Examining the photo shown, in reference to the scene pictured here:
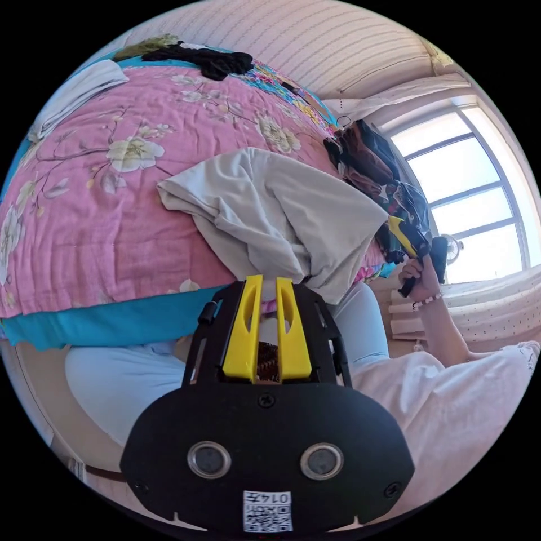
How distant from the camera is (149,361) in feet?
0.608

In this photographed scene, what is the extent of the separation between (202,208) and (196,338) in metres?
0.180

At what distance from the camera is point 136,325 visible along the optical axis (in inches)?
6.22

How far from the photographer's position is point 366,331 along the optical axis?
37.5 centimetres

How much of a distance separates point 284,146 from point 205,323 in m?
0.500

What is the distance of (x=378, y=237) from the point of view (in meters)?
0.635

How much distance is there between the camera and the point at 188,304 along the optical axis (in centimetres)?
19.9

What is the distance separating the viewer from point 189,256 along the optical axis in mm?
193

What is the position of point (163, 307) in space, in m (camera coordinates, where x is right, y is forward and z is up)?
(-0.143, 0.179, -0.041)

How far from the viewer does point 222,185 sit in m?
0.205

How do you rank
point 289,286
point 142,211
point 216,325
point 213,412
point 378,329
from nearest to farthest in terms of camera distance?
1. point 213,412
2. point 216,325
3. point 289,286
4. point 142,211
5. point 378,329

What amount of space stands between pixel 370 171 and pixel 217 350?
2.605 feet

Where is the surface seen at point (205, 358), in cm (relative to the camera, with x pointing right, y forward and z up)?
(-3.0, 6.3, -3.7)

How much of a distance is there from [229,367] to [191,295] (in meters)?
0.167

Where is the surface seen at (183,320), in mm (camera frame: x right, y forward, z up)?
(-125, 200, -62)

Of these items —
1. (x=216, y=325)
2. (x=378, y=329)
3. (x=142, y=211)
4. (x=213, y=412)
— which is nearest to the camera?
(x=213, y=412)

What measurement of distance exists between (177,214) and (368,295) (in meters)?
0.566

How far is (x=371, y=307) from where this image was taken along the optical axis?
44.0 centimetres

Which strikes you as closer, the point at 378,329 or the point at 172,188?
the point at 172,188

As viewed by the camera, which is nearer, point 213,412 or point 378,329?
point 213,412

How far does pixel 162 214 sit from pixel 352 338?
0.478 meters

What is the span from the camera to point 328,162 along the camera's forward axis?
0.533 metres
